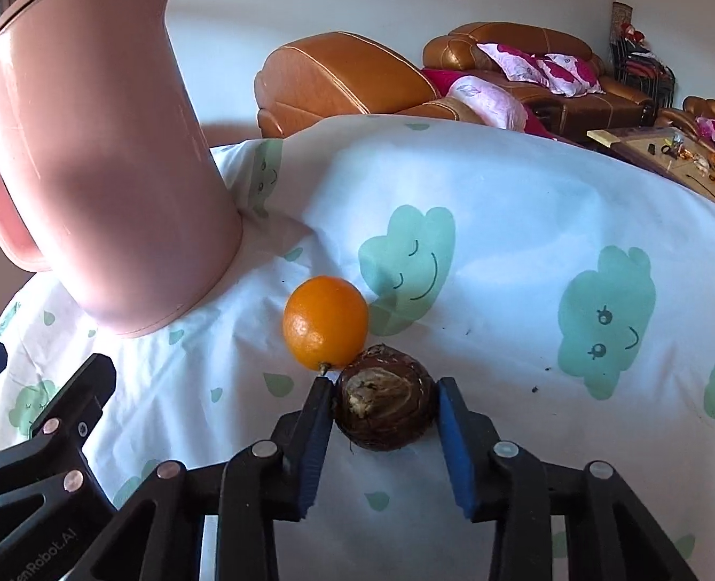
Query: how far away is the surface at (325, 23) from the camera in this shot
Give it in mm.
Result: The depth is 1536 mm.
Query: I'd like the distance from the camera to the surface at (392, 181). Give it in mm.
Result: The surface at (392, 181) sits about 151 mm away.
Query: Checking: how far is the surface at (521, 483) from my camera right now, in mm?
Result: Roughly 58 mm from the viewpoint.
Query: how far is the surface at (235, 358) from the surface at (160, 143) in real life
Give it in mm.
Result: I'd say 116 mm.
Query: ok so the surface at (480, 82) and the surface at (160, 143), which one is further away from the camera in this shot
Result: The surface at (480, 82) is further.
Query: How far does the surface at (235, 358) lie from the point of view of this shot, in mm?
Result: The camera is 139 mm from the surface at (235, 358).
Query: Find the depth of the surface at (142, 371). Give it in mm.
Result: That's 149 mm.
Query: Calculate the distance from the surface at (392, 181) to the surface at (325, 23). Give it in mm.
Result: Approximately 2142 mm.
